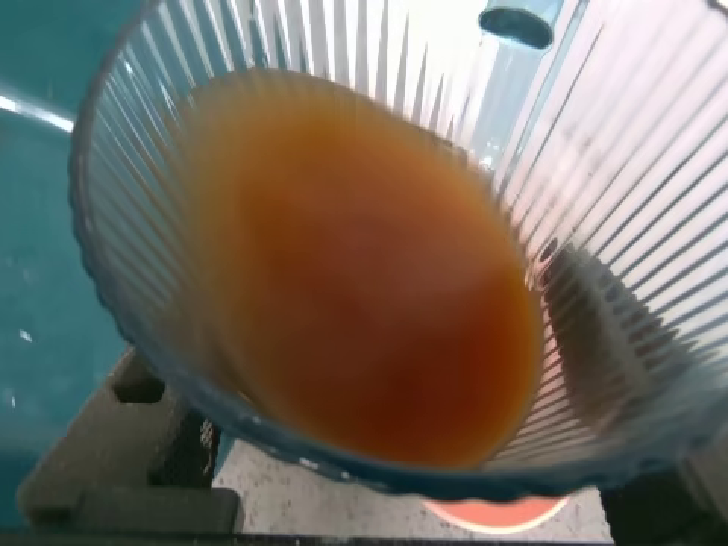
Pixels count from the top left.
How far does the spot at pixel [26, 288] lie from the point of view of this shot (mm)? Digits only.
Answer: 219
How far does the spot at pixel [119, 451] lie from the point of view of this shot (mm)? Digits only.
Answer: 71
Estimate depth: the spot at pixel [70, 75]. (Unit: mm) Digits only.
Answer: 221
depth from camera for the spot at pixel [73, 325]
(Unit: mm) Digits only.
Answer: 224
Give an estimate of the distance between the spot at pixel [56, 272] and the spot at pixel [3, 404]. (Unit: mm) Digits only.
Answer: 61
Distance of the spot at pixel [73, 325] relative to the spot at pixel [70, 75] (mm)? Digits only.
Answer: 115
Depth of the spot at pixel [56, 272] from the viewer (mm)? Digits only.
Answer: 226
